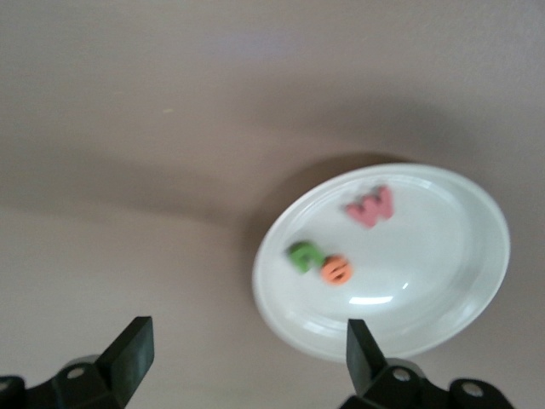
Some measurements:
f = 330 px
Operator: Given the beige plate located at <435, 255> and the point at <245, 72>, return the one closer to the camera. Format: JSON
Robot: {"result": "point at <245, 72>"}
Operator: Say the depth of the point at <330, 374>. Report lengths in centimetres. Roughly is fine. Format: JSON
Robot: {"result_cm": 36}
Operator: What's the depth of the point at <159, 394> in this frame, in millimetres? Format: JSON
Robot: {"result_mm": 375}
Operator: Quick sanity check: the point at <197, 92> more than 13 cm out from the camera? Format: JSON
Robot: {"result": true}
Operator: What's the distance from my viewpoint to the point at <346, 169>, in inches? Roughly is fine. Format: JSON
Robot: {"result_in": 10}
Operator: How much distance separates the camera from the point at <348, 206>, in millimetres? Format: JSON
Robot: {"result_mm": 251}
